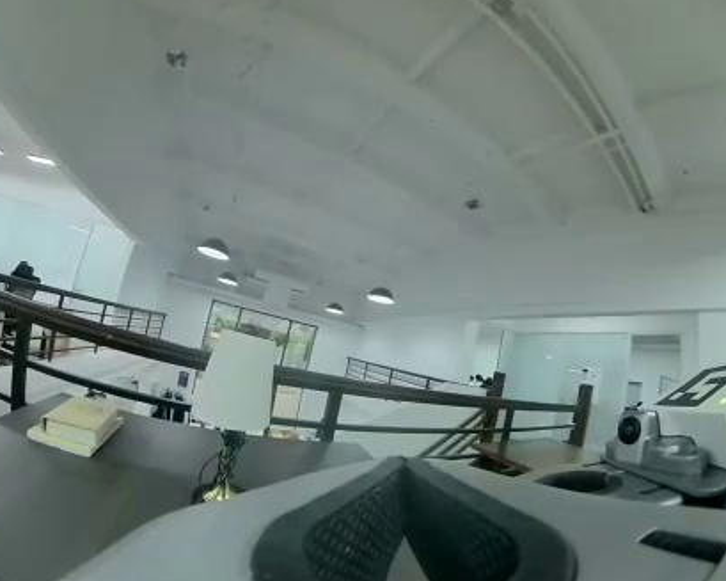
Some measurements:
Is the lamp at pixel (236,397) more than 0.23 m from where the picture was taken?
yes

Distance to pixel (597,391) exceeds distance to pixel (432,93) by how much in meters? Tell me briefly.
by 1.11 m

distance from camera to pixel (393,233) in meters? Tell me briefly.
5.40 m from the camera.

